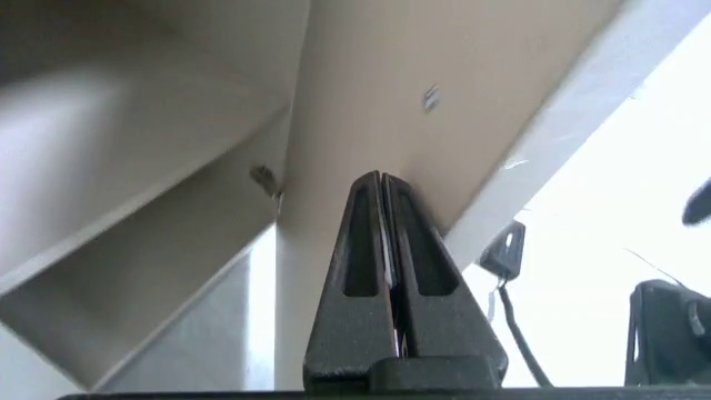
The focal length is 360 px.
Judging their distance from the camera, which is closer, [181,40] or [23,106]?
[23,106]

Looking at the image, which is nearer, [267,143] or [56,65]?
[56,65]

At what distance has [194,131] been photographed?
0.438 m

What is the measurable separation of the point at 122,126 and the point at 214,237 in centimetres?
29.3

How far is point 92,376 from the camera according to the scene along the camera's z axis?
1.580 feet

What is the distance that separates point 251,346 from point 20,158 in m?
0.487

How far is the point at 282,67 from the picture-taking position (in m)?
0.501

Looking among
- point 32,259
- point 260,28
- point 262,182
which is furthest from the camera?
point 262,182

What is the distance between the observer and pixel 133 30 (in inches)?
21.39

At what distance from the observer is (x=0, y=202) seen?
12.34 inches

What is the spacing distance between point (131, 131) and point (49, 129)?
76 millimetres

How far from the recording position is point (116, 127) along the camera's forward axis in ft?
1.339

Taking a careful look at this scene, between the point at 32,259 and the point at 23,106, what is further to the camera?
the point at 23,106

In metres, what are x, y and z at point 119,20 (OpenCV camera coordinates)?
(-0.363, -0.282, 0.553)

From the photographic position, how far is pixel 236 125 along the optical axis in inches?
18.36

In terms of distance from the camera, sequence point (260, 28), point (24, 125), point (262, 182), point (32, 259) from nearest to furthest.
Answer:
1. point (32, 259)
2. point (24, 125)
3. point (260, 28)
4. point (262, 182)

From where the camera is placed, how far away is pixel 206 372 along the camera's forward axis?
2.085 feet

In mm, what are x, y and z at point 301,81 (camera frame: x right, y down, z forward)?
(-70, -160, 478)

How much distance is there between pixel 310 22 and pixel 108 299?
0.497m

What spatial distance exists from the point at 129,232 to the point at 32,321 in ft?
0.578

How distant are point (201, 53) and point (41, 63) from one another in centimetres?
19.5

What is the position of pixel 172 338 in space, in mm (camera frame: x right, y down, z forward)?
(-330, 246, 652)

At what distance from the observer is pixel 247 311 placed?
0.727 meters
